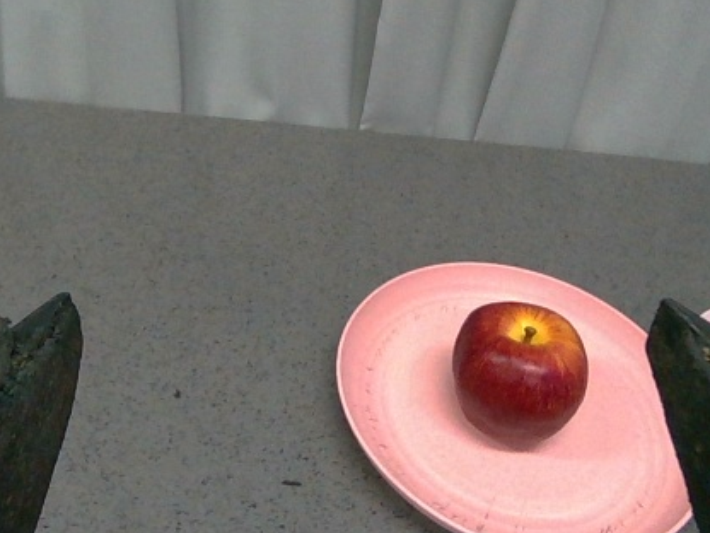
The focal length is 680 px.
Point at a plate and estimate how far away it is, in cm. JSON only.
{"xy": [594, 496], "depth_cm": 39.4}
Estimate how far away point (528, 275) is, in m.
0.521
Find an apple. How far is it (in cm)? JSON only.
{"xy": [519, 354], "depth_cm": 38.7}
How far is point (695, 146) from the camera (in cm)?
74.7
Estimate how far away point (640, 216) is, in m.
0.657
